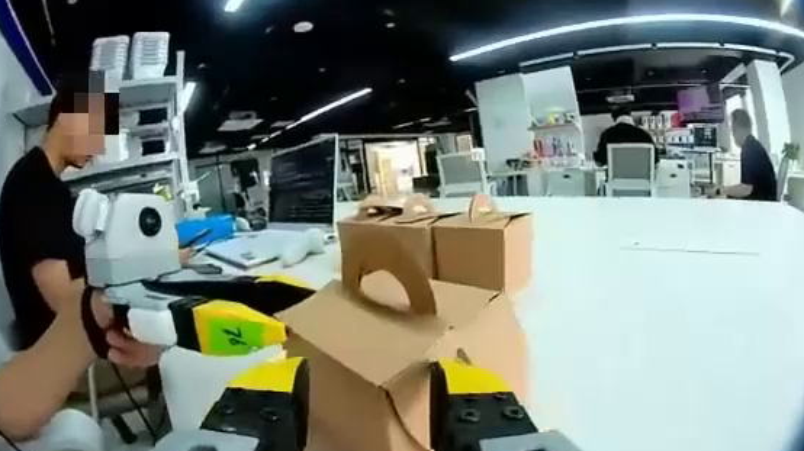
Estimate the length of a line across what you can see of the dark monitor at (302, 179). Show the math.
Physical size: about 22.2 cm
Opposite edges: (301, 222), (304, 145)
Size in pixels = sqrt((304 - 301)^2 + (222 - 145)^2) = 77 px
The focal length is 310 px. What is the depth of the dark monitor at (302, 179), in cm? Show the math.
Depth = focal length * physical size / size in pixels = 310 * 22.2 / 77 = 89.4 cm
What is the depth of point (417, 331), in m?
0.127
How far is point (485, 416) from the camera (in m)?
0.065
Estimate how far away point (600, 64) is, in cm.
369.0
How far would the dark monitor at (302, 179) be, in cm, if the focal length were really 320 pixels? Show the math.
Depth = focal length * physical size / size in pixels = 320 * 22.2 / 77 = 92.3 cm
